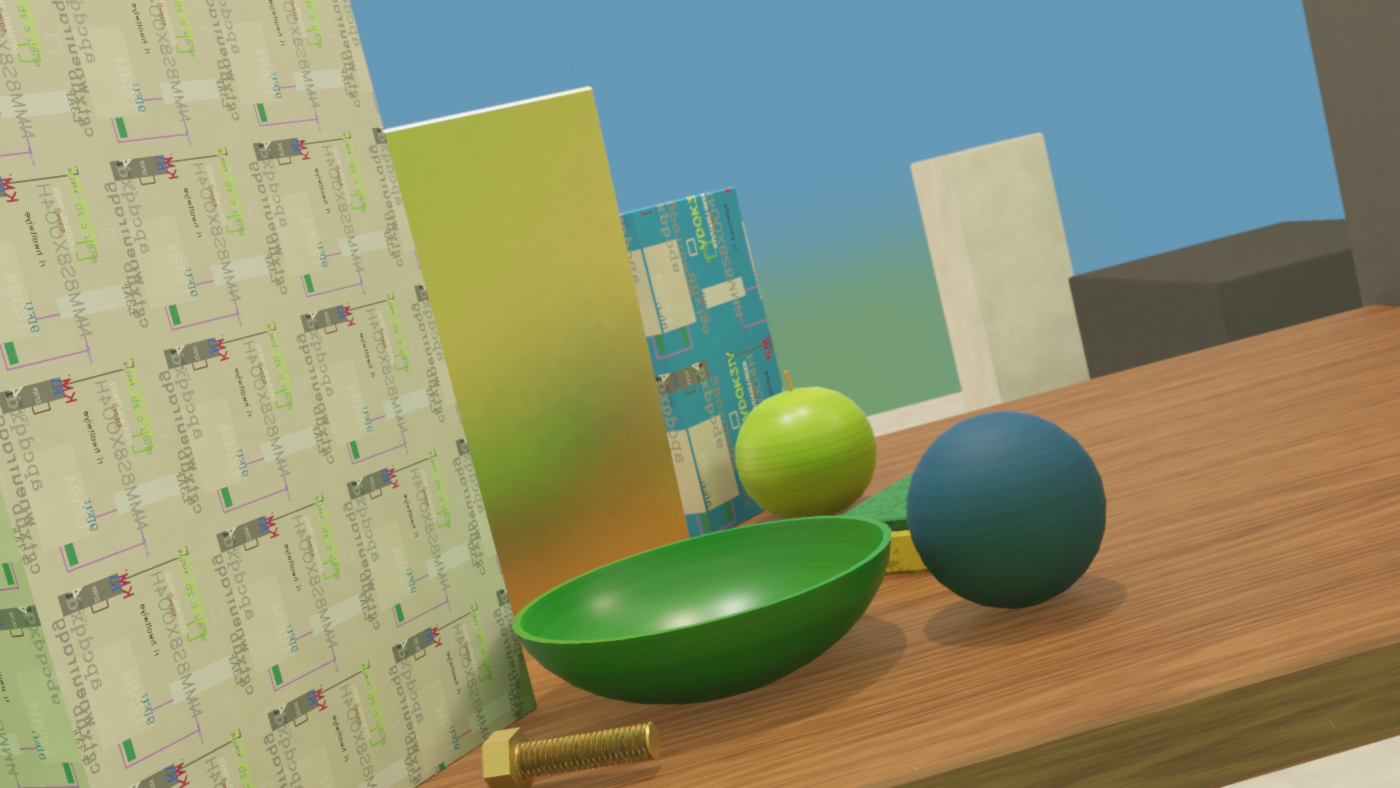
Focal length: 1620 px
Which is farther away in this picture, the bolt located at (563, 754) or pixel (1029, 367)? pixel (1029, 367)
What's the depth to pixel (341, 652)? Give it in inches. 20.9 inches
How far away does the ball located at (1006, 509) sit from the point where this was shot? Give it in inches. 21.7 inches
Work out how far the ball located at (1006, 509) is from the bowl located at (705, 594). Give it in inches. 5.8 inches
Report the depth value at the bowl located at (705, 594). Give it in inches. 25.6 inches
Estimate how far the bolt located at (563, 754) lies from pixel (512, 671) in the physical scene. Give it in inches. 3.7 inches
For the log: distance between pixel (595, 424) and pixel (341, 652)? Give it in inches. 8.6 inches
